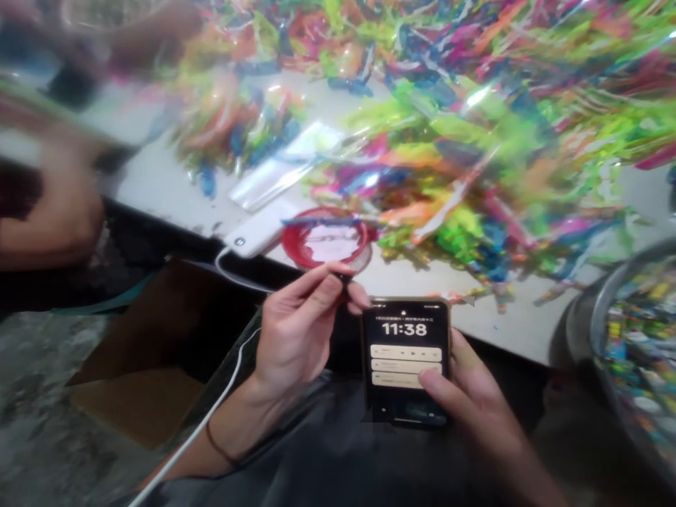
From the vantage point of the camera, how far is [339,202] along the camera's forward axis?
411mm

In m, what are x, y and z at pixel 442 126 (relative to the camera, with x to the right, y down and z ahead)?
(0.134, -0.216, 0.278)

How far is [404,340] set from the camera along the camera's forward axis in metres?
0.20

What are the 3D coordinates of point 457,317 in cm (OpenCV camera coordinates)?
(18.4, 13.0, 32.6)

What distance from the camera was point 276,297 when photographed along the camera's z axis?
0.644ft

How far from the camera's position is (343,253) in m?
0.38

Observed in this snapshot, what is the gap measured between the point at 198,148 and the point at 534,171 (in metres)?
0.61

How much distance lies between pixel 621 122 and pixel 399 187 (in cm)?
42.0

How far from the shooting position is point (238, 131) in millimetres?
490

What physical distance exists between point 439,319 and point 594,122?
540 millimetres

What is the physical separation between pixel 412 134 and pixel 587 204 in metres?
0.33

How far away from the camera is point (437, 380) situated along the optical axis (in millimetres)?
160

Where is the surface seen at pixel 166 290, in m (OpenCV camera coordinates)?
(-0.524, 0.151, 0.723)

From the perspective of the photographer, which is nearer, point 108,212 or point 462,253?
point 462,253

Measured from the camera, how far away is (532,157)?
0.29 metres

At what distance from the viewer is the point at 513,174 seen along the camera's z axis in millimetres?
281

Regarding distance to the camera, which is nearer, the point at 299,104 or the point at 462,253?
the point at 462,253

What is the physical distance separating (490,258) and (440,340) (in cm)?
20.9

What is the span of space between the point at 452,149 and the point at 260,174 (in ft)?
1.21

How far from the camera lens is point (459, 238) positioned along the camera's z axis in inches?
12.23
